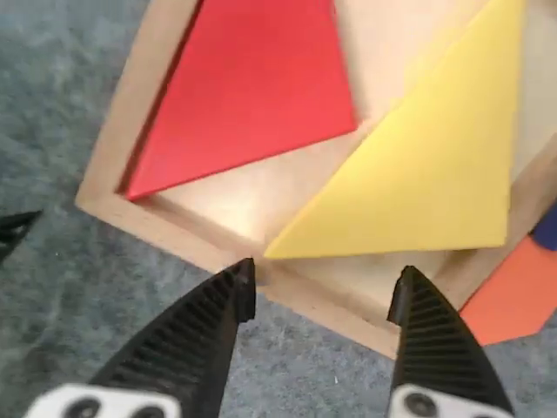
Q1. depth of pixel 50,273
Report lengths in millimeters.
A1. 137 mm.

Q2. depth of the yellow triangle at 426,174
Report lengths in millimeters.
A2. 112 mm.

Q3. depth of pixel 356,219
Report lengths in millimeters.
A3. 117 mm.

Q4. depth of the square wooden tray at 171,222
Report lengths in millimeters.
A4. 120 mm.

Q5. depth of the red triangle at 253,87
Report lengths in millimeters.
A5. 106 mm.

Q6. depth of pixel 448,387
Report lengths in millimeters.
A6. 76 mm.

